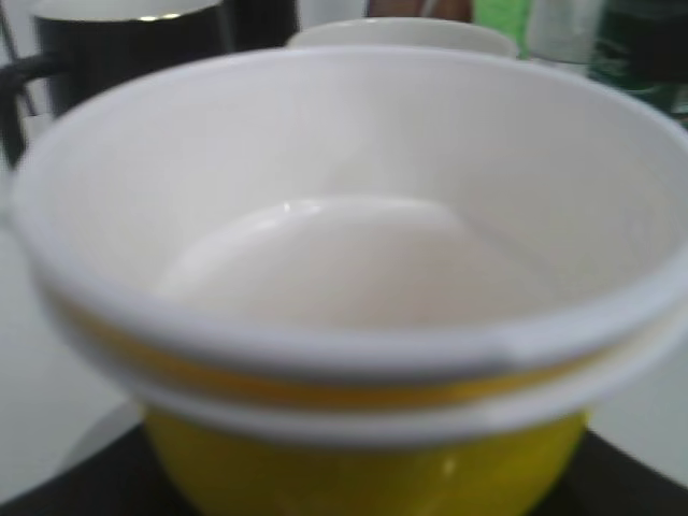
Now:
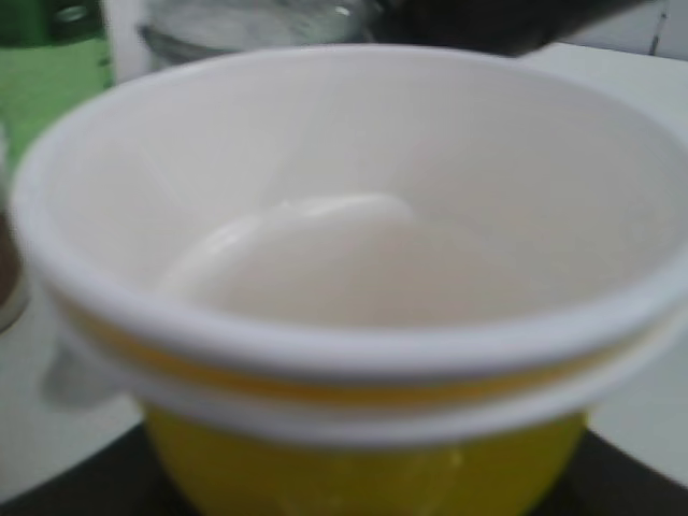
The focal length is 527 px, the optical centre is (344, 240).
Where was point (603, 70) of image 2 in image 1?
out of view
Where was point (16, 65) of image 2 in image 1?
out of view
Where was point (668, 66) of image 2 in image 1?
out of view
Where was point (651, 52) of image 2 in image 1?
out of view
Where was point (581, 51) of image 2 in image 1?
out of view
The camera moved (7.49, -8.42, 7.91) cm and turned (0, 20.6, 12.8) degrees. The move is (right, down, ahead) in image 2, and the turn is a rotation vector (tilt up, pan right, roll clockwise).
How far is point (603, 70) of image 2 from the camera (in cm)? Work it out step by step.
Same point in image 1: out of view, so can't triangulate
Depth: about 48.7 cm
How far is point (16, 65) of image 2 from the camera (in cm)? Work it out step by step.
Same point in image 1: out of view, so can't triangulate
Depth: about 22.8 cm
